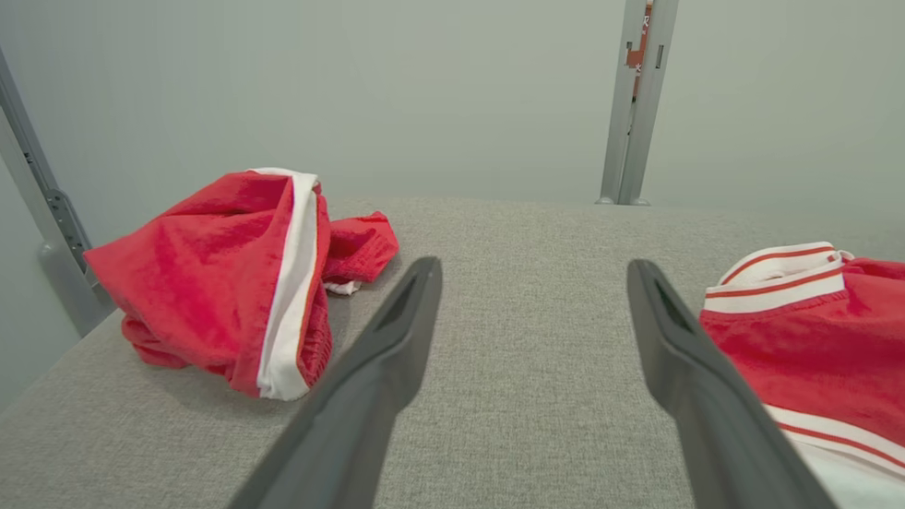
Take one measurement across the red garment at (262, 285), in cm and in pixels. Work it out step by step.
Real size ≈ 18.7 cm
Edge pixels: (139, 354), (385, 218)
Size in pixels = sqrt((385 - 139)^2 + (354 - 218)^2) = 281 px
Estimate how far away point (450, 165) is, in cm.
78.0
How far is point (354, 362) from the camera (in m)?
0.075
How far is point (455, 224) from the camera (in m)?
0.421
